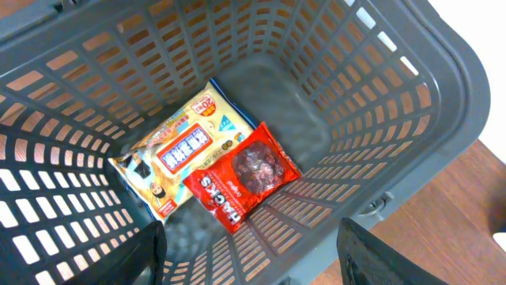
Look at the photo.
Prompt: Left or right: where is the red packet at 240,178 relative to the jaws?
Response: Left.

Prompt: depth from camera for the red packet at 240,178
Response: 0.409 metres.

Prompt: sideways offset the yellow packet at 186,150 vs gripper
Response: Left 0.107 metres.

